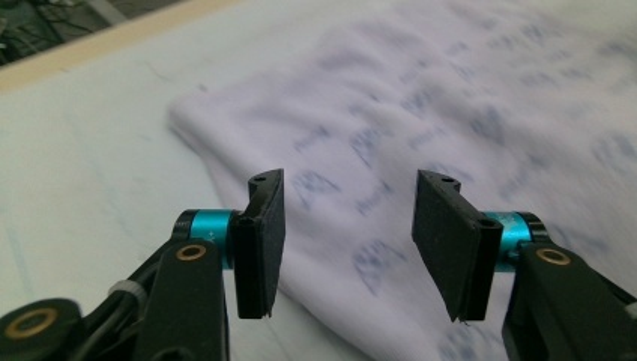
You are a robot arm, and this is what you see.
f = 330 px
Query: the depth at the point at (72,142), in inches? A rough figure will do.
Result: That's 9 in.
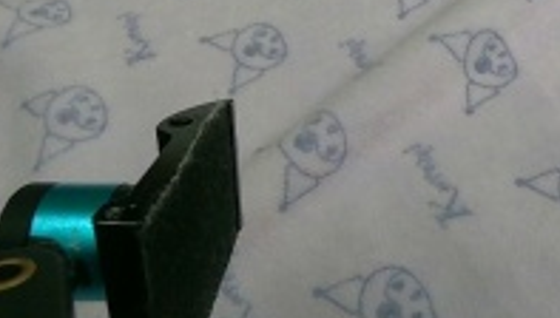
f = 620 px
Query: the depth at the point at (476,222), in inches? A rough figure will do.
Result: That's 6 in.
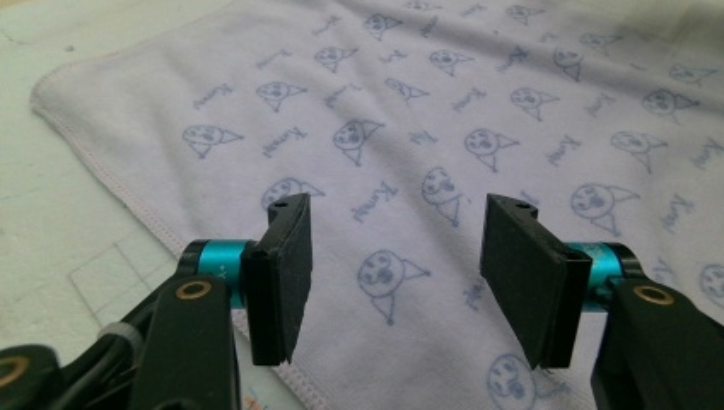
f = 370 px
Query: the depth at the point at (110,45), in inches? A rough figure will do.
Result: That's 10 in.
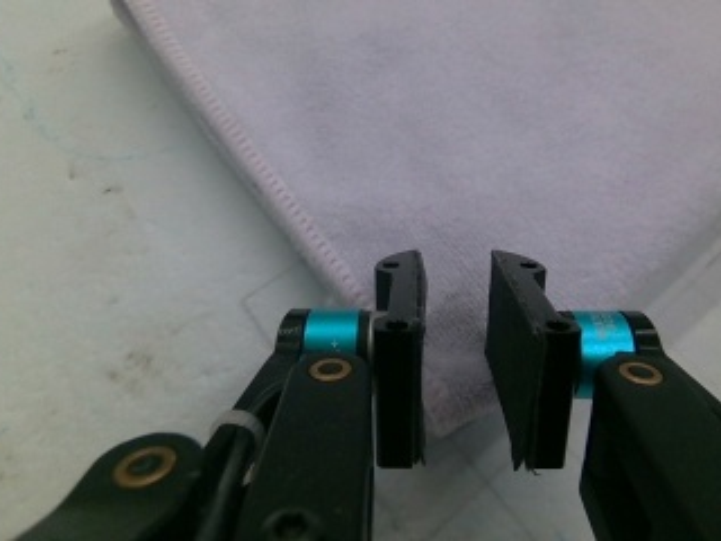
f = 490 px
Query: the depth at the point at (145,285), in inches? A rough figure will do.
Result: That's 5 in.
